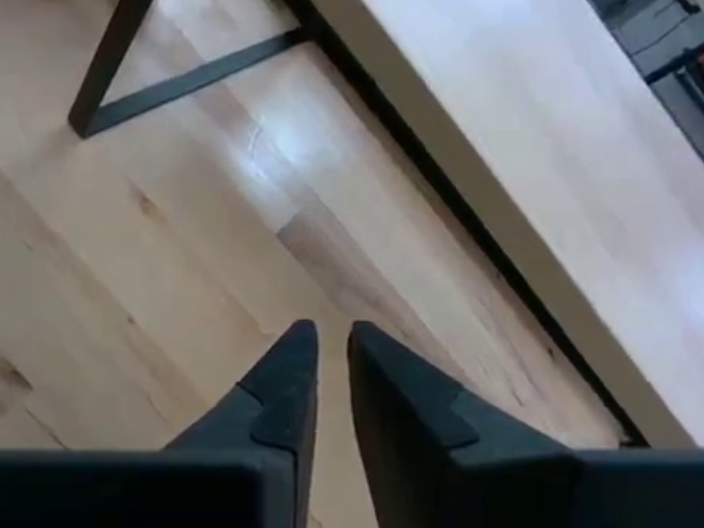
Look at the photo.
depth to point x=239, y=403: 2.7 inches
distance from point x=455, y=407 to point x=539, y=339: 14.6 inches
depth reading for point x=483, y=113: 6.2 inches
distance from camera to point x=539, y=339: 16.4 inches
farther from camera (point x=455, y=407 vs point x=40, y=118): point x=40, y=118
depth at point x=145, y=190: 9.4 inches
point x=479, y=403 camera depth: 2.8 inches
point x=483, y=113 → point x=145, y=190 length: 6.4 inches
